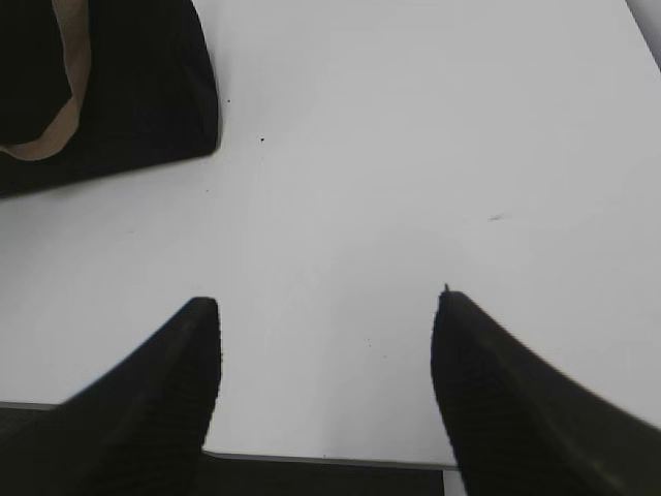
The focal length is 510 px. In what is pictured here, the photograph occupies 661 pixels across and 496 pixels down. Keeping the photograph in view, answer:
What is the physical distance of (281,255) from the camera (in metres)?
0.403

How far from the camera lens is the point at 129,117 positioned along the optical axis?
0.424m

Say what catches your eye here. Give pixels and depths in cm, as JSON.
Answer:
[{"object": "bag", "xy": [115, 82], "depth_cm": 40.2}]

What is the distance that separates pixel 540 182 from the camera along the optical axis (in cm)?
42.5

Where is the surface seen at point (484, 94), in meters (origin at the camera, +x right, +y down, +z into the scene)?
(0.146, -0.129, 0.488)

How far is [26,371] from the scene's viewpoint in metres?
0.364

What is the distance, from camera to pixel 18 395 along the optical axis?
0.354m

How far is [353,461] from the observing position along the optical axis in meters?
0.315

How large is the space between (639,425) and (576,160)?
1.343 ft

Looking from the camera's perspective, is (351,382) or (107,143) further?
(107,143)

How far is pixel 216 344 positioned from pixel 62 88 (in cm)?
36.7

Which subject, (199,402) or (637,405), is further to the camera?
(637,405)

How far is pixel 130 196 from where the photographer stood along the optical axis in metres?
0.449

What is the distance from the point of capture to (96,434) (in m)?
0.068

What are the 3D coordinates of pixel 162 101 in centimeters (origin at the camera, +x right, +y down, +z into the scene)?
(-14.0, -10.5, 42.1)

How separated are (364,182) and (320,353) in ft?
0.515

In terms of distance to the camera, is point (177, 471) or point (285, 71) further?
point (285, 71)

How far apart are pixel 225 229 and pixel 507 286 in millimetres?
227
